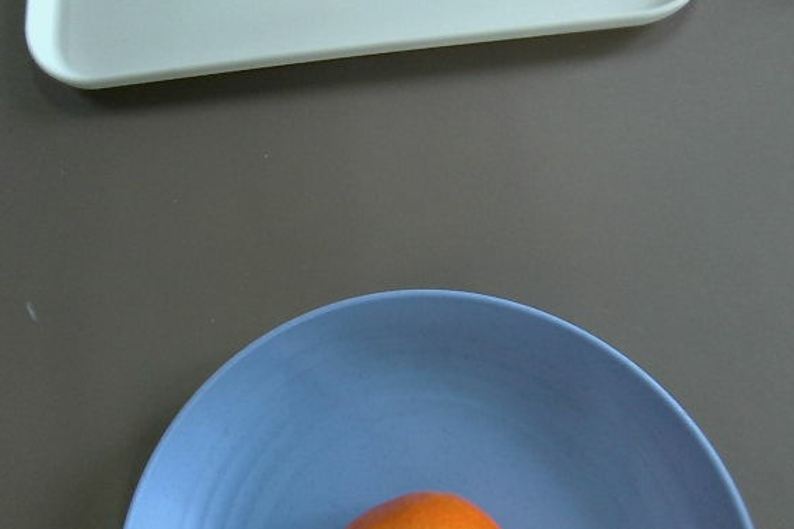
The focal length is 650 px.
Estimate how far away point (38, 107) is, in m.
0.31
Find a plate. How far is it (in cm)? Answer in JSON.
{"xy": [375, 398], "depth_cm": 25.3}
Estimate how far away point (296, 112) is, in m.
0.29
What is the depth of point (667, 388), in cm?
24.7
